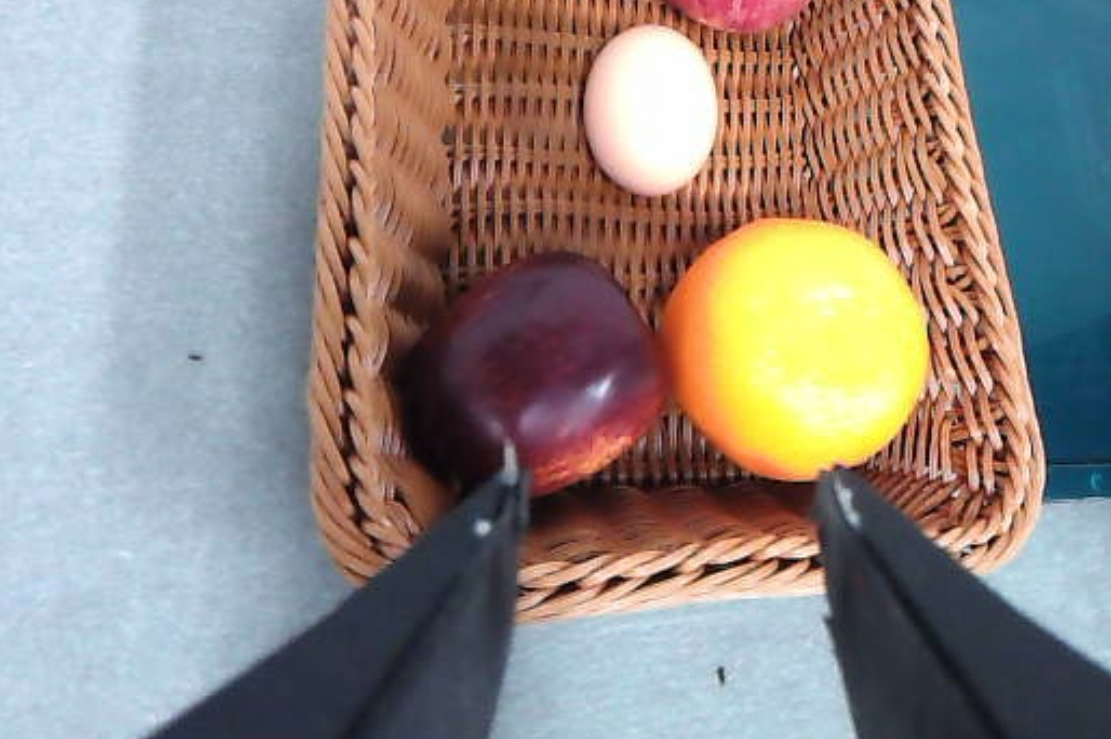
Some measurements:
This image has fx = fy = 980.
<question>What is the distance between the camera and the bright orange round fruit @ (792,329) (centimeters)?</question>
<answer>About 26.6 cm</answer>
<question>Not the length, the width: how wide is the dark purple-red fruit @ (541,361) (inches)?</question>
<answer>About 2.7 in</answer>
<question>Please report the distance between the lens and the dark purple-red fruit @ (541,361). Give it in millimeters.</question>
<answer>About 243 mm</answer>
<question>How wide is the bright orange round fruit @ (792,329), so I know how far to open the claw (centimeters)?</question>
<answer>About 7.3 cm</answer>
